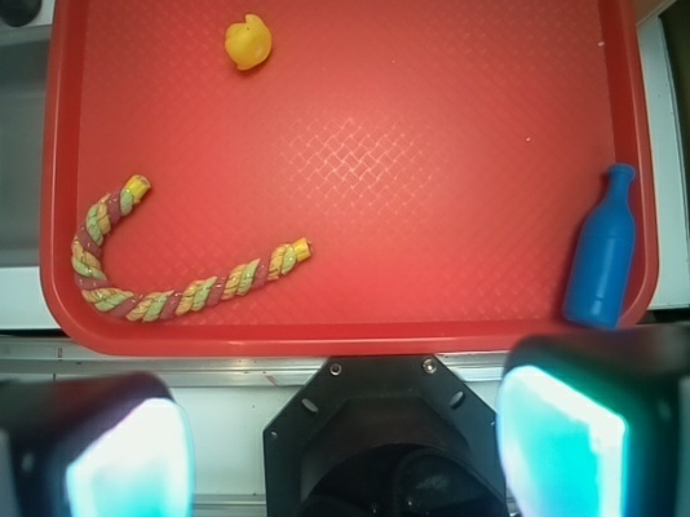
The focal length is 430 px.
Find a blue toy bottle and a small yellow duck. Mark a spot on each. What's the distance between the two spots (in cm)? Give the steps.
Blue toy bottle: at (602, 248), depth ≈ 27.0 cm
Small yellow duck: at (250, 44), depth ≈ 27.5 cm
Gap across the image ≈ 26.6 cm
Depth gap = 27.5 - 27.0 = 0.5 cm
Straight-line distance = √(gap across the image² + depth gap²) = √(26.6² + 0.5²) = 26.6 cm
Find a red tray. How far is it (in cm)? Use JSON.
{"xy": [473, 321], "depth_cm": 28.6}
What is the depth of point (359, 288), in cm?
28.6
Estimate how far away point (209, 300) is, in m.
0.278
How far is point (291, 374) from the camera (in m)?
0.278
